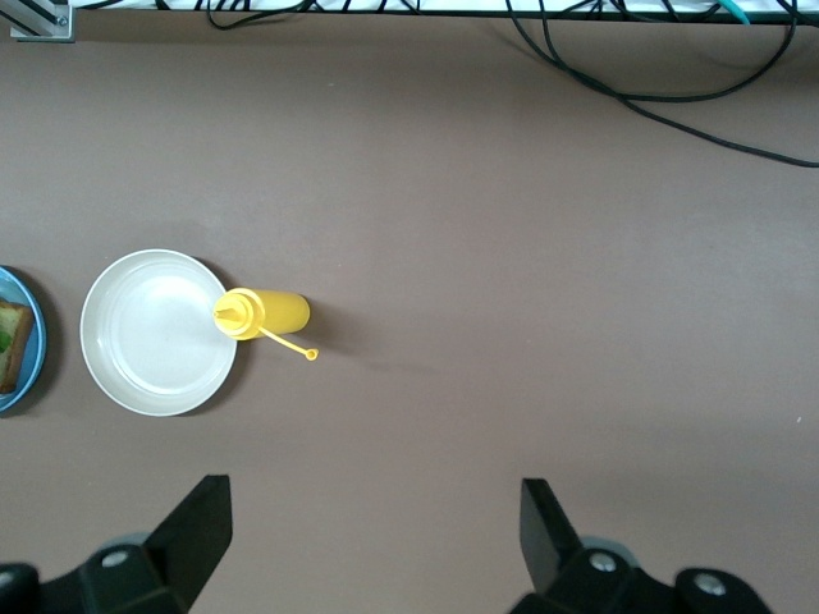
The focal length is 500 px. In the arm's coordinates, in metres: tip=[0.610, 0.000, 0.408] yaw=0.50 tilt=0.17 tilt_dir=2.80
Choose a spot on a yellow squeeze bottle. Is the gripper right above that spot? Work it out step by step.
Yellow squeeze bottle: at (246, 314)
Spot straight below the gripper: (442, 365)
Gap right in the picture ≈ -0.165 m
Gap up in the picture ≈ 0.061 m
Picture right, in the arm's axes = (cos(yaw), sin(yaw)) = (cos(0.50), sin(0.50)) = (0.878, 0.479)
Picture up, in the arm's axes = (-sin(yaw), cos(yaw)) = (-0.479, 0.878)
Move = gap right × picture right + gap up × picture up = -0.165 × (0.878, 0.479) + 0.061 × (-0.479, 0.878) = (-0.174, -0.025) m
Target = tip + move = (0.610, 0.000) + (-0.174, -0.025) = (0.436, -0.025) m
Length of the move = √((-0.174)² + (-0.025)²) = 0.176 m
Lined up (within 0.02 m)? 0.176 ≥ 0.02, so no
